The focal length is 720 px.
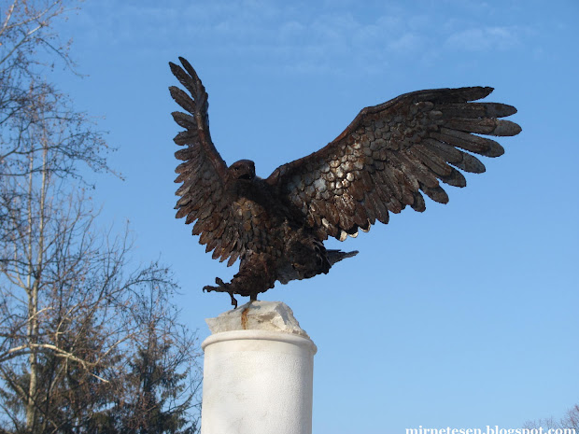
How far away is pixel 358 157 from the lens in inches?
219

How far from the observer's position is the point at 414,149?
17.9ft

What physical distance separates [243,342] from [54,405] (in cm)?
710

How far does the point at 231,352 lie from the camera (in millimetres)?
5038

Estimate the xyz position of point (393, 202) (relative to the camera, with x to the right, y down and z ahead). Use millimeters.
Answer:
(790, -113, 5500)

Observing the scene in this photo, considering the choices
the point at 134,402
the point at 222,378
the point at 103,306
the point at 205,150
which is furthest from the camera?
the point at 134,402

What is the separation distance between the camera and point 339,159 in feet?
18.4

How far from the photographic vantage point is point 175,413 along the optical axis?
14.5 metres

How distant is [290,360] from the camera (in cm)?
500

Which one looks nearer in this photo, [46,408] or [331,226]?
[331,226]

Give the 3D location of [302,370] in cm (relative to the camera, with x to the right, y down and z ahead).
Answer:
(9, 107, 505)

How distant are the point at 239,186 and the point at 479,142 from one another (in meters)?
1.82

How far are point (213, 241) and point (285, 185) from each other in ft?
2.79

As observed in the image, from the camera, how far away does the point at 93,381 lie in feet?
40.2

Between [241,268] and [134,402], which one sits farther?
[134,402]

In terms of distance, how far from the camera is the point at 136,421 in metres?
12.5

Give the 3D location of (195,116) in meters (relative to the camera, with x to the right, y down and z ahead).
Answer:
(-0.81, -0.87, 6.23)

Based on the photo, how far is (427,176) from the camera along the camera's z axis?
540 centimetres

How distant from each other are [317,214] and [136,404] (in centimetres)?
848

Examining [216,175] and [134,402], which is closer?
[216,175]

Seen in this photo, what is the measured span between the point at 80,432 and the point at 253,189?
9058 millimetres

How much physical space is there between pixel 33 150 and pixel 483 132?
5.06m

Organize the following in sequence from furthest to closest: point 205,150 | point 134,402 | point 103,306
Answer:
point 134,402
point 103,306
point 205,150
